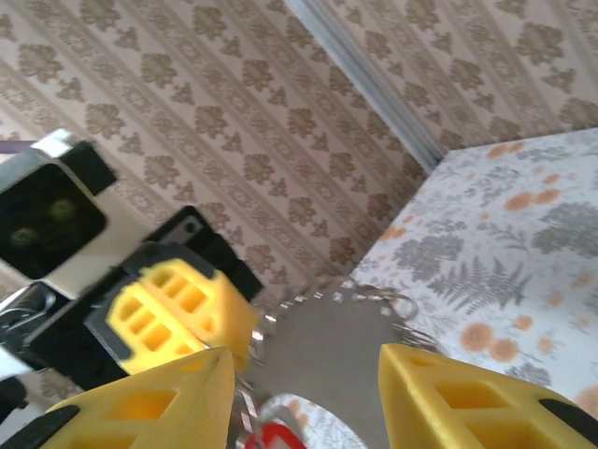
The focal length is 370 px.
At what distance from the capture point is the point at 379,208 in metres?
0.888

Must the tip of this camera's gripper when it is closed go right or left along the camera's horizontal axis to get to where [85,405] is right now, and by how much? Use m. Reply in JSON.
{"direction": "left", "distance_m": 0.040}

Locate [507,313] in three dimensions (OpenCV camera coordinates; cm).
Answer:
(25.1, 10.9, 44.0)

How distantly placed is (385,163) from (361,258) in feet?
0.780

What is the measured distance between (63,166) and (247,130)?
64.5cm

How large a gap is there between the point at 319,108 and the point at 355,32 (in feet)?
0.563

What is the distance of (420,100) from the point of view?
31.41 inches

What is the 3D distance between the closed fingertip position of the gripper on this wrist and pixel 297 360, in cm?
5.3

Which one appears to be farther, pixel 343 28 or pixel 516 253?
pixel 343 28

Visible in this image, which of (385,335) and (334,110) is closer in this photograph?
(385,335)

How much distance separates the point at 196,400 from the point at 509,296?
0.484 m

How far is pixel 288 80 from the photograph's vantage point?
79.2 cm

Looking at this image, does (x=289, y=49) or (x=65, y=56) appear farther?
(x=289, y=49)

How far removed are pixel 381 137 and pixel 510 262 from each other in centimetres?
47.2

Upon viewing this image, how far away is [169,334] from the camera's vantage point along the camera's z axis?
142 millimetres

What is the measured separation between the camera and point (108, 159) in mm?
689

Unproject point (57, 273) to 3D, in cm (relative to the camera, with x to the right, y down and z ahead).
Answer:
(-11.7, 2.4, 17.2)

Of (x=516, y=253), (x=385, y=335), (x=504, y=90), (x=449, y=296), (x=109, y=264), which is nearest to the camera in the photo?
(x=385, y=335)

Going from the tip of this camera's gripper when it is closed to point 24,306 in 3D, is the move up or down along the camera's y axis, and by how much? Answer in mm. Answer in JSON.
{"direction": "down", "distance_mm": 24}

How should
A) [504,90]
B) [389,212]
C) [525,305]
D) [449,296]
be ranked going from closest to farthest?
1. [525,305]
2. [449,296]
3. [504,90]
4. [389,212]

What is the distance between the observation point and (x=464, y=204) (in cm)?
66.1

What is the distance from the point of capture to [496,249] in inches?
20.70

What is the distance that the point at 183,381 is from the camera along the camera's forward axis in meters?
0.072

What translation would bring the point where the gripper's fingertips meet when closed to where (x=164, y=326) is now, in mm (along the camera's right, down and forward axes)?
(-55, 5, 50)

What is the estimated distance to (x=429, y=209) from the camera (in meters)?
0.737

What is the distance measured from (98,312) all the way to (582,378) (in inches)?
16.02

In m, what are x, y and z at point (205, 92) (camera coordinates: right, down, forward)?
(-0.196, -0.268, 0.738)
